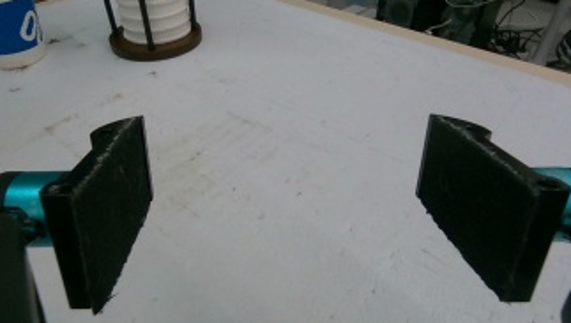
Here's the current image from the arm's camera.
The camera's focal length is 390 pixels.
Query: For the surface at column 396, row 62 and the surface at column 326, row 283, which is farther from the camera?
Result: the surface at column 396, row 62
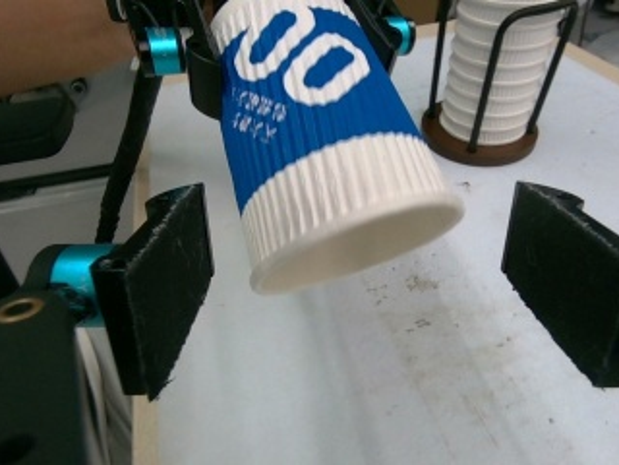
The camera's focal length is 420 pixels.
Query: For the surface at column 416, row 117 and the surface at column 507, row 212, which is farther from the camera?
Result: the surface at column 416, row 117
